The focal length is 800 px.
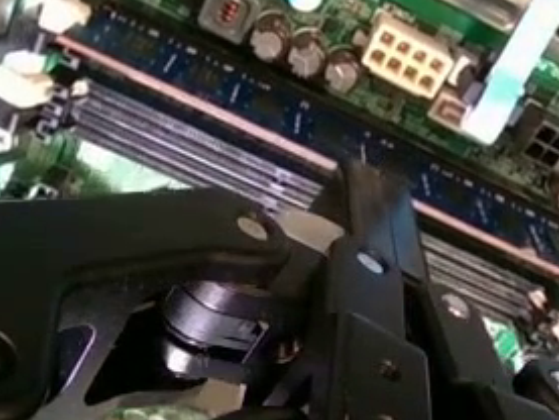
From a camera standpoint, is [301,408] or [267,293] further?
[267,293]

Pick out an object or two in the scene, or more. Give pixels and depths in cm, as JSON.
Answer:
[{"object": "ram", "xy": [218, 81], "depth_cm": 17.4}]

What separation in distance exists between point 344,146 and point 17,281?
0.105 metres

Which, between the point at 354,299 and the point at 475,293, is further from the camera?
the point at 475,293

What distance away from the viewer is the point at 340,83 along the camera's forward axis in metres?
0.177

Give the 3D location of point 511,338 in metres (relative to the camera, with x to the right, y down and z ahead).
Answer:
(0.066, 0.037, 0.223)

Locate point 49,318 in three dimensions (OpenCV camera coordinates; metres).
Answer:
(-0.022, 0.010, 0.078)

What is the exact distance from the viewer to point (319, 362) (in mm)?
93

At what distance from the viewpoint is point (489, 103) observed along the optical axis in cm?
17.0

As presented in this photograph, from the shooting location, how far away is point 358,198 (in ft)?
0.480

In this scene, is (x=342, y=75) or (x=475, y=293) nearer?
(x=342, y=75)

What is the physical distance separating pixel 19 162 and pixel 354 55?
0.090 metres

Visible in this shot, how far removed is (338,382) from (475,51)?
118 millimetres

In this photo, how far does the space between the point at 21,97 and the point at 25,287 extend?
4.36 inches

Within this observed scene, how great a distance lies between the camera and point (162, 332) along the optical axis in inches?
4.27

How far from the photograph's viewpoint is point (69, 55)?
0.577ft

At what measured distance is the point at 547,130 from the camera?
18.5 centimetres

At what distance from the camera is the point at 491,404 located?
93mm
